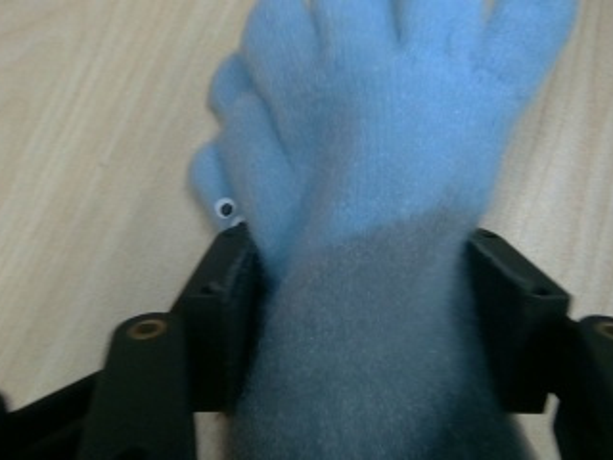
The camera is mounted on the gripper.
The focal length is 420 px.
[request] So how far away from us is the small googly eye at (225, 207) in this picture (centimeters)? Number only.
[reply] 9.8
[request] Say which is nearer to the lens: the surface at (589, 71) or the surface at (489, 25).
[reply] surface at (489, 25)
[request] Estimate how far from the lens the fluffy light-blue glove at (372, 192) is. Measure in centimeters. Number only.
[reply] 8.5
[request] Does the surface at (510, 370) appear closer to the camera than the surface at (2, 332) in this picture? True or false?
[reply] True
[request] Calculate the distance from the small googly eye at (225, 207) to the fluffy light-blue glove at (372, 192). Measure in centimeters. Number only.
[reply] 3.5
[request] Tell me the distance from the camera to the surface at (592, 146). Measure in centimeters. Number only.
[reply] 12.1
